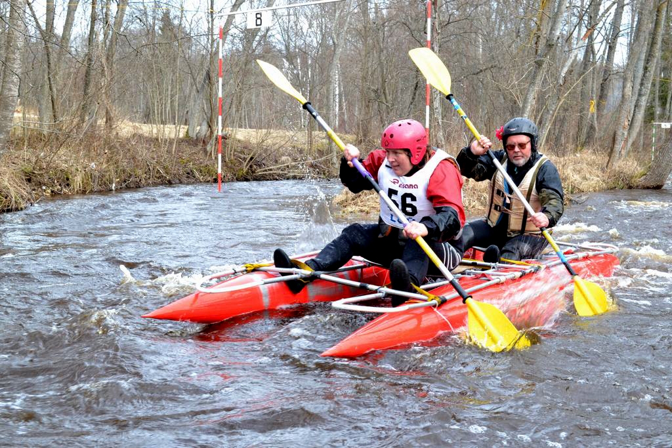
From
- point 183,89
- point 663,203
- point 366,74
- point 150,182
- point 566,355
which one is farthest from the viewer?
point 183,89

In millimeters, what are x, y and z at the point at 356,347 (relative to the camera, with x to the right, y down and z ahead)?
(118, 707, 3830)

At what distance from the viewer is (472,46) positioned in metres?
21.8

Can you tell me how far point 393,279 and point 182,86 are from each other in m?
20.2

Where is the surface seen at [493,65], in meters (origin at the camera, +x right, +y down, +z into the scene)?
(4.29, -4.30, 18.27)

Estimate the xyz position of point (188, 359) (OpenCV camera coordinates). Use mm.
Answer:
(-852, 786, 3889)

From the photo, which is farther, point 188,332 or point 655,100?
point 655,100

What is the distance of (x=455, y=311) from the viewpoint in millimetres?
4199

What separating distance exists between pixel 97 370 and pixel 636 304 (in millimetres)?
4102

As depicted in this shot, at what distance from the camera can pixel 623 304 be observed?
542 cm

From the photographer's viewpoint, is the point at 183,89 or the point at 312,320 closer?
the point at 312,320

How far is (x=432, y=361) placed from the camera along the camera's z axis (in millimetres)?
3891

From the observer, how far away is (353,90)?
21.1m

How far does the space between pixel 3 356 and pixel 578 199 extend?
10546 millimetres

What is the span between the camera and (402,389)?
11.5ft

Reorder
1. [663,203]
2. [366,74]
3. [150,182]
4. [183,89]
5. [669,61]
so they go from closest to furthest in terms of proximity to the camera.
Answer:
[663,203] → [150,182] → [366,74] → [183,89] → [669,61]

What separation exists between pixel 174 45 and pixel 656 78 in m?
20.4

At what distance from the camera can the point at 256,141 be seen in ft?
57.6

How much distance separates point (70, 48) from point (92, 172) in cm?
439

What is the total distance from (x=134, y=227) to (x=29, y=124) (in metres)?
4.46

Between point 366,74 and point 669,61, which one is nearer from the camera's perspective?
point 366,74

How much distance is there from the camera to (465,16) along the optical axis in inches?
698

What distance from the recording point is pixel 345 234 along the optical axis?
4.82 m
